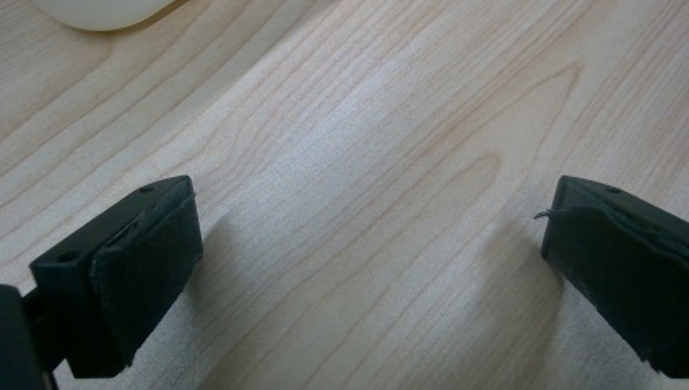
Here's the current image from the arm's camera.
What's the distance from my viewpoint to the spot at [647, 333]?
About 0.061 m from the camera.
In the actual world, the spot at [379, 319] is how far from the spot at [116, 186]?
Somewhere around 0.085 m.
Is the spot at [603, 163] out past 0.3 m from the camera? Answer yes or no.
no
More than 0.061 m between the camera and the spot at [116, 186]? Answer yes or no.
yes
If I'm looking through this camera, how far away is the spot at [239, 257]?
Looks like 0.095 m.
From the camera's point of view, which is nearer: the spot at [174, 290] or the spot at [241, 130]?
That would be the spot at [174, 290].
How far does the camera sit from the spot at [379, 319]?
It's about 0.090 m away.
